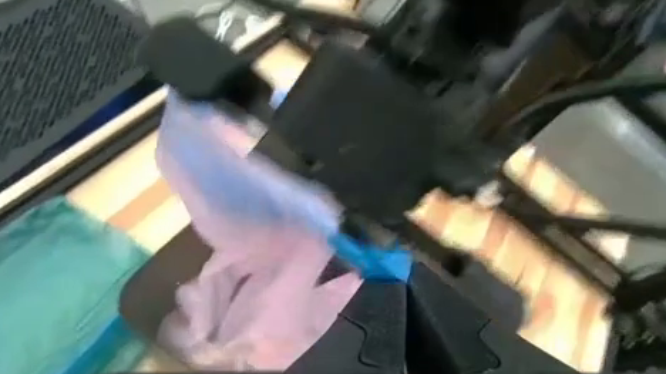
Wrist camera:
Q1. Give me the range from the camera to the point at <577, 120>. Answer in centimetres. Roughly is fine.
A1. 231 centimetres

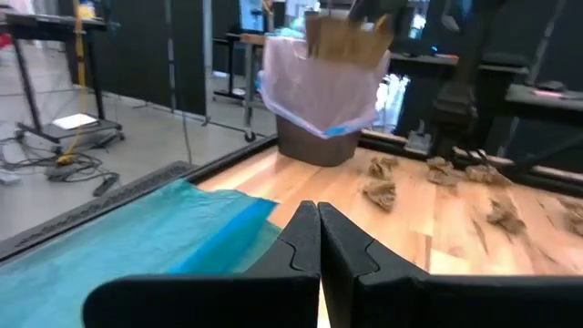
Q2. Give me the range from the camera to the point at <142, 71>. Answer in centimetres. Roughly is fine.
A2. 380 centimetres

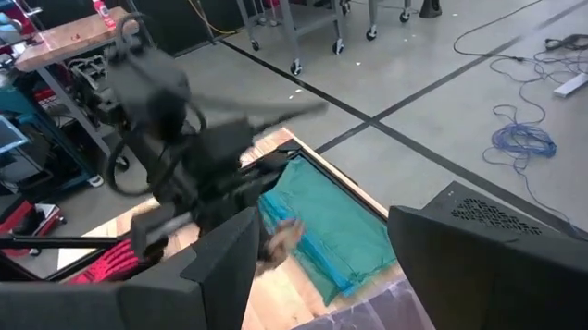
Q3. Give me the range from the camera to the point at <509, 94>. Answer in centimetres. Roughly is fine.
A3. 217 centimetres

